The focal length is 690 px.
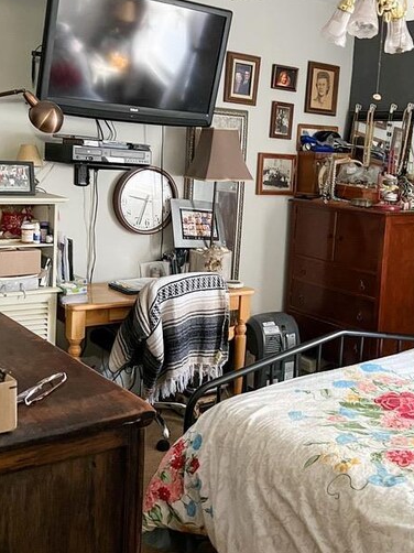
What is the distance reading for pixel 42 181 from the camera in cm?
365

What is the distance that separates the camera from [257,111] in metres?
4.30

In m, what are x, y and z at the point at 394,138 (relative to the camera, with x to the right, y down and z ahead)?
(1.20, -0.88, 4.32)

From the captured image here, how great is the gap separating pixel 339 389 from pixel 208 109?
191 cm

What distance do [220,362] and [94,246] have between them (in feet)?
3.24

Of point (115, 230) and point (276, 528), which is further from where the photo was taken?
point (115, 230)

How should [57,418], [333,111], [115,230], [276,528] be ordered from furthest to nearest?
[333,111] > [115,230] > [276,528] > [57,418]

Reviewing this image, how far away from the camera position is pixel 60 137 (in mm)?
3620

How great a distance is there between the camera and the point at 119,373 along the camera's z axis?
3.48 metres

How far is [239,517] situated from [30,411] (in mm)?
1072

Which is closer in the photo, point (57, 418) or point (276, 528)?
point (57, 418)

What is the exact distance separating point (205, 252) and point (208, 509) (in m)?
1.91

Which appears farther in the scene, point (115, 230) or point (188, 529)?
point (115, 230)

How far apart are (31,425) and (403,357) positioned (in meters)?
2.04

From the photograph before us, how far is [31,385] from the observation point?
1.46m

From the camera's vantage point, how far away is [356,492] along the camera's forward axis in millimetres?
1897

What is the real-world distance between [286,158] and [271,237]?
531 millimetres

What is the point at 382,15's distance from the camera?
88.6 inches

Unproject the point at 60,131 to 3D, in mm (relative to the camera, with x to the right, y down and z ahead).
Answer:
(-771, -763, 3652)

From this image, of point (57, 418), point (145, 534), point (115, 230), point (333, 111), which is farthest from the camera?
point (333, 111)

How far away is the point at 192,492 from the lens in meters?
2.35

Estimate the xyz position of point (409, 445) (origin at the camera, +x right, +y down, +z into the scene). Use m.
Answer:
(0.62, 0.52, 2.13)

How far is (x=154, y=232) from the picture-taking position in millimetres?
4066
